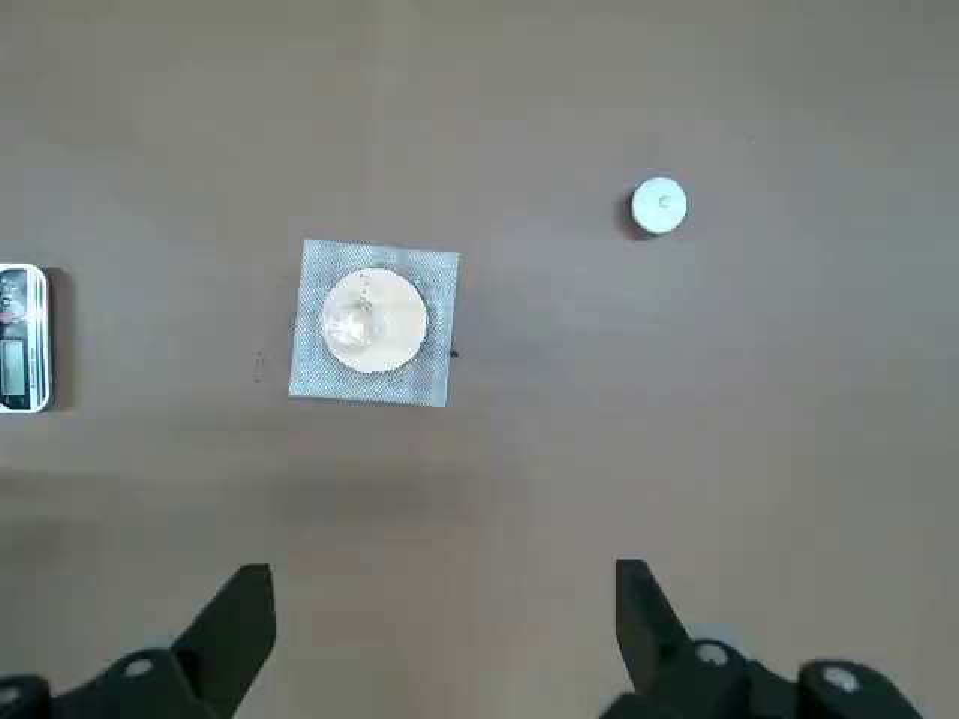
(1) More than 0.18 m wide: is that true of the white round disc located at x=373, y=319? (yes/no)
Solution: No.
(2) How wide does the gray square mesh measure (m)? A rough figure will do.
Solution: Around 0.12 m, I'd say.
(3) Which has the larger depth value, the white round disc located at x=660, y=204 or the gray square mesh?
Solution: Looks like the white round disc.
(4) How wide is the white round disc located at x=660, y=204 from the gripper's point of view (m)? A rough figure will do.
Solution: 0.05 m wide.
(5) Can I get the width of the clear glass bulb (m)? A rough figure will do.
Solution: About 0.04 m, judging by the image.
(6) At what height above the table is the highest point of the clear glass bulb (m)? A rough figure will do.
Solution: Its top is 0.14 m up.
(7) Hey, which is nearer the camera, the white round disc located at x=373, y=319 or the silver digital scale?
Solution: The white round disc, by the look of it.
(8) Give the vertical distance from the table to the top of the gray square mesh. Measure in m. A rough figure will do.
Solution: It reaches 0.13 m.
